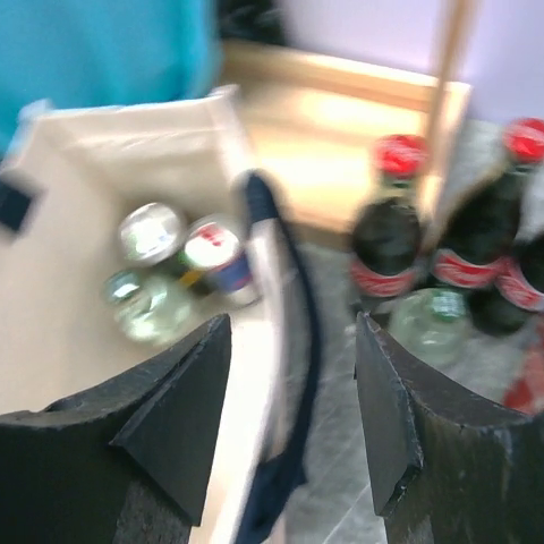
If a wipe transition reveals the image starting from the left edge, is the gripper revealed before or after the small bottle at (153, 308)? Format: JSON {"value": "after"}
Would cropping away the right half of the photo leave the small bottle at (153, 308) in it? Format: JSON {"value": "yes"}
